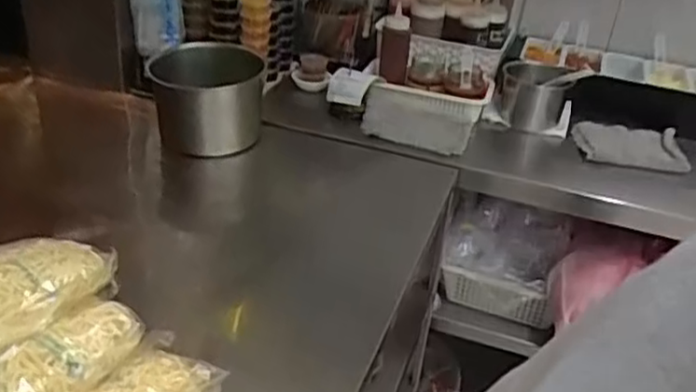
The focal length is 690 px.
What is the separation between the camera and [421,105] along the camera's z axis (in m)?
1.173

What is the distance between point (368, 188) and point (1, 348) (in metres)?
0.803

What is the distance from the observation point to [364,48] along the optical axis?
130.6cm

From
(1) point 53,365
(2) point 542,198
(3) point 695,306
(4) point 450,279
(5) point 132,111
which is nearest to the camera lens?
(3) point 695,306

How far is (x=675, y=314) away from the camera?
7.92 inches

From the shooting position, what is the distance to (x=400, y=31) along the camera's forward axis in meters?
1.116

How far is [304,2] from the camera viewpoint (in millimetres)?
1370

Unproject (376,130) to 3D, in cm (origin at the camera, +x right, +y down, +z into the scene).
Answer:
(4.9, -11.2, 117.4)

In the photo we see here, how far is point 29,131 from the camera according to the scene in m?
1.228

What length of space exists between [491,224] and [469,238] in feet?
0.170

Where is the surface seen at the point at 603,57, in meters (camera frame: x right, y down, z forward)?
(0.494, -0.268, 1.328)

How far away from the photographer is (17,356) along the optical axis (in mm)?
467

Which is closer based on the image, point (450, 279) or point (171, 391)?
point (171, 391)

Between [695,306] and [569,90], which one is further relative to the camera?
[569,90]

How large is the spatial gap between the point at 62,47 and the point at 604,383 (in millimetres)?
1163

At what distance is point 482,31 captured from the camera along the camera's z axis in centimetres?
124.2

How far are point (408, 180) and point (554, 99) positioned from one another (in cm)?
28.0

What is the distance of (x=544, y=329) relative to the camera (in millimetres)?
1261

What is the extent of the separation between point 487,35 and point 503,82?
0.345ft

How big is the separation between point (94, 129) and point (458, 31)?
2.187 ft

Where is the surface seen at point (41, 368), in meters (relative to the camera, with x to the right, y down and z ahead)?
(-0.207, 0.116, 0.464)

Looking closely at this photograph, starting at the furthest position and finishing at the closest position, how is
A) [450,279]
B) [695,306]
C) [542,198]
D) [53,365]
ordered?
[450,279] > [542,198] > [53,365] > [695,306]

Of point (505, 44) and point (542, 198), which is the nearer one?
point (542, 198)
